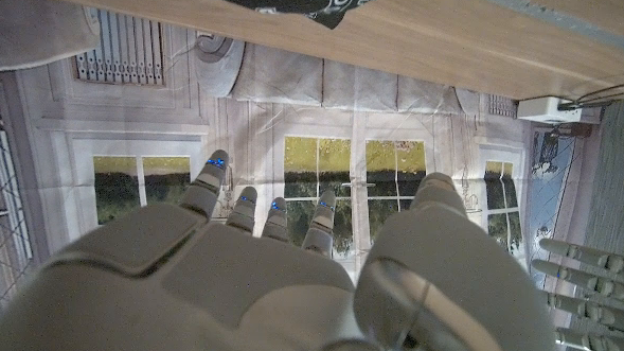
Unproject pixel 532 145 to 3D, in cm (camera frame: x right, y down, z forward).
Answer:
(67.2, -8.3, 74.5)

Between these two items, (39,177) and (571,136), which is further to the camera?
(571,136)

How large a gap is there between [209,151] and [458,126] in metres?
0.599

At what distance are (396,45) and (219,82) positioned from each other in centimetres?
33.7

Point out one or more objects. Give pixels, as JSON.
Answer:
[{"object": "bandana", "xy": [292, 0]}]

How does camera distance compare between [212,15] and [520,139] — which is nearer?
[212,15]

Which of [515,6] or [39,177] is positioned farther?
[39,177]

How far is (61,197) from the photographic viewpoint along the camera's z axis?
414mm

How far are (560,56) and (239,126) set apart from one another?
593mm

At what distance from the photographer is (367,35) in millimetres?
400

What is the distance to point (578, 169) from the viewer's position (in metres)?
0.800

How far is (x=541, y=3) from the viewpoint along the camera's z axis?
300mm

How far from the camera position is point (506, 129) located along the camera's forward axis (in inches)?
27.45

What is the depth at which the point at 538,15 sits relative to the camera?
322 mm

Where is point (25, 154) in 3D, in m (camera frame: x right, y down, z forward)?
(-0.483, -0.033, 0.384)

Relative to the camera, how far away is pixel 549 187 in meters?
0.772

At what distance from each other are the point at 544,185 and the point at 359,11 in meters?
0.826

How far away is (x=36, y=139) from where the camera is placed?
0.388m
